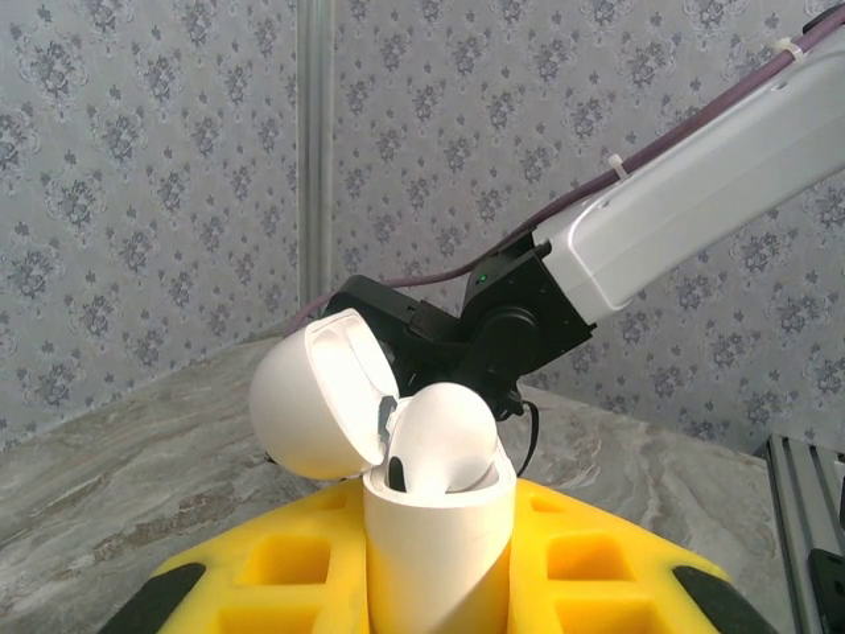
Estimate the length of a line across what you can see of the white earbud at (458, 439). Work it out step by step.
Physical size: about 1.5 cm
Opposite edges: (390, 439), (497, 439)
Size in pixels = 497 - 390 = 107 px
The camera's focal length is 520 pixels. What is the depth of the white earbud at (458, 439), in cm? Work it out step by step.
Distance from the camera = focal length * physical size / size in pixels = 520 * 1.5 / 107 = 7.3 cm
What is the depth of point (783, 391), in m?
0.645
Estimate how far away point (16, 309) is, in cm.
52.0
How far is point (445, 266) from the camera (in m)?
0.813
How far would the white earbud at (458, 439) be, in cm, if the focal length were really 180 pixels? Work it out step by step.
Distance from the camera = focal length * physical size / size in pixels = 180 * 1.5 / 107 = 2.5 cm
